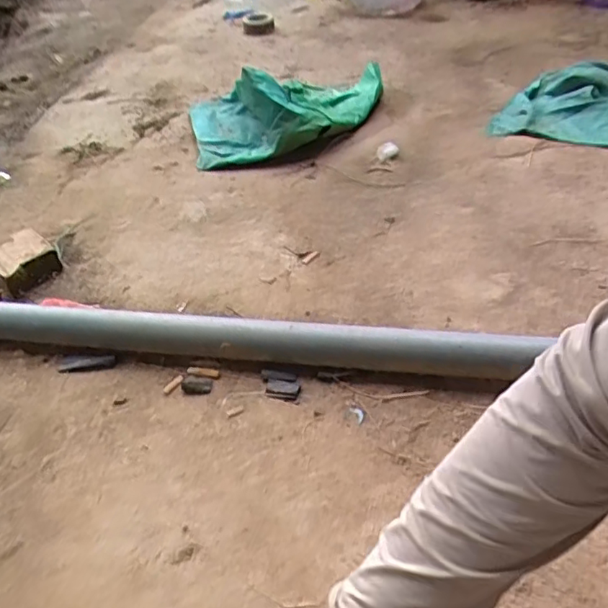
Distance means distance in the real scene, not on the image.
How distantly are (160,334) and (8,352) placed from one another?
0.26 metres

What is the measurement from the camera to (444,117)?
145.3cm

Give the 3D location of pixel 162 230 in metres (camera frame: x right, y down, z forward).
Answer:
(-0.297, -0.153, 1.194)

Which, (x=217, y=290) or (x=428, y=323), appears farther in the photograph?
(x=217, y=290)

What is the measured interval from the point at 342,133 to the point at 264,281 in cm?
55.3

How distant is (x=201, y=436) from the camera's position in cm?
78.8

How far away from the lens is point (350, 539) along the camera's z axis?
2.166 ft

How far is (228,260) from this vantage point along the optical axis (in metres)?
1.09

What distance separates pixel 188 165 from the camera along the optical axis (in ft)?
4.57

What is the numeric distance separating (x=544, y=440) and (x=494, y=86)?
4.843 ft

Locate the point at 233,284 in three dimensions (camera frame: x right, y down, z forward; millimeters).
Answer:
(-127, -36, 1029)

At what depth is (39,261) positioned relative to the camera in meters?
1.06

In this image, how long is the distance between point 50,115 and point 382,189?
3.552 ft

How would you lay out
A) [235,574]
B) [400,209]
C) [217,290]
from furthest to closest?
[400,209] → [217,290] → [235,574]

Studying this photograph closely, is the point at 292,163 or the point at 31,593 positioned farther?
the point at 292,163

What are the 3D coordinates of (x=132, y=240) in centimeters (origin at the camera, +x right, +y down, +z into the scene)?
(-35.2, -13.0, 117.3)

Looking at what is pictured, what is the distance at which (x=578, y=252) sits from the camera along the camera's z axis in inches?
39.48

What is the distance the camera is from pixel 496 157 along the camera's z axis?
4.171ft

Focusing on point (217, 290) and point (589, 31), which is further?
point (589, 31)

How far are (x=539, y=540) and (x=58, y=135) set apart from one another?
1626 millimetres

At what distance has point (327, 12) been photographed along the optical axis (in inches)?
86.24

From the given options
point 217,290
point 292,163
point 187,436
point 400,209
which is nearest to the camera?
point 187,436

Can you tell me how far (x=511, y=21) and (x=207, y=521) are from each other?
1.86 metres
